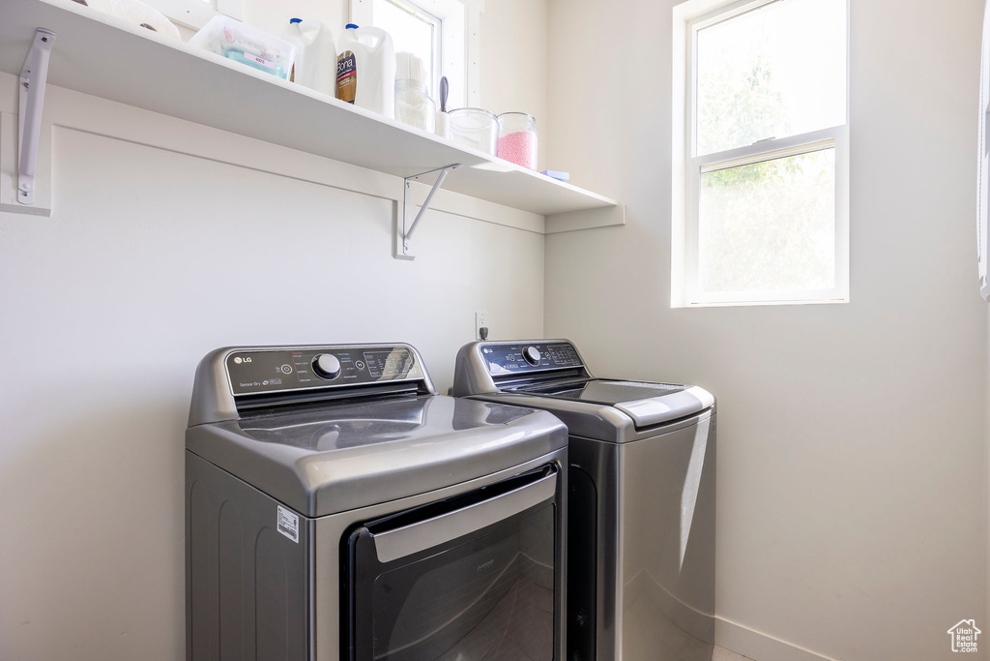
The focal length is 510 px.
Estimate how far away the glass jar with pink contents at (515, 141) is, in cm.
175.7
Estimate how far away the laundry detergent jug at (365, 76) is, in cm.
124.3
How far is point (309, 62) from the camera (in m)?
1.238
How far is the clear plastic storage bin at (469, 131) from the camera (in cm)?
160.8
